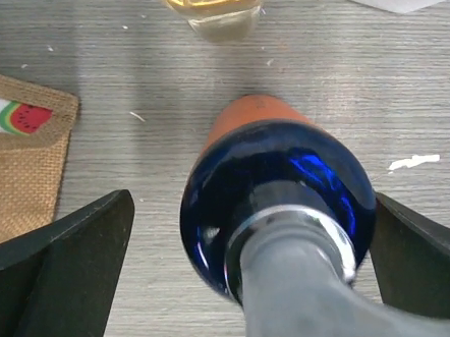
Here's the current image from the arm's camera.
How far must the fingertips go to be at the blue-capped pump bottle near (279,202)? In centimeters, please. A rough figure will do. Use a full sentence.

The separation between the fingertips and the blue-capped pump bottle measures 6 cm.

